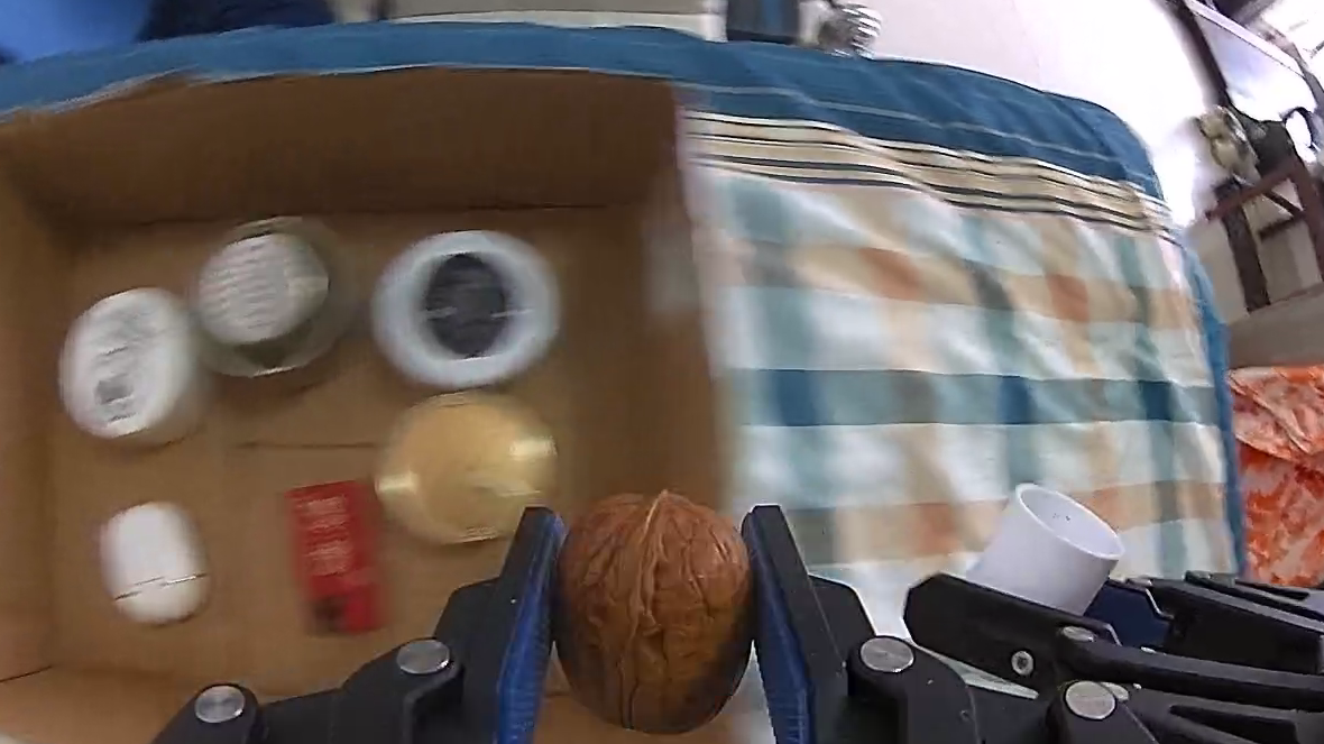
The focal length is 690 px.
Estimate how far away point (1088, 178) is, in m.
0.413
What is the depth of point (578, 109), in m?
0.271
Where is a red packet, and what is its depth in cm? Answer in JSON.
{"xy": [336, 560], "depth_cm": 27.8}
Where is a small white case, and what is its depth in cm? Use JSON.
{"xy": [153, 562], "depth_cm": 24.2}
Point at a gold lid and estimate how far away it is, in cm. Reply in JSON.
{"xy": [465, 470], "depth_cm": 27.9}
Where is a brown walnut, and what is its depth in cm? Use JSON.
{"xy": [652, 611], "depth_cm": 9.5}
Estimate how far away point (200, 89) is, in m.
0.217
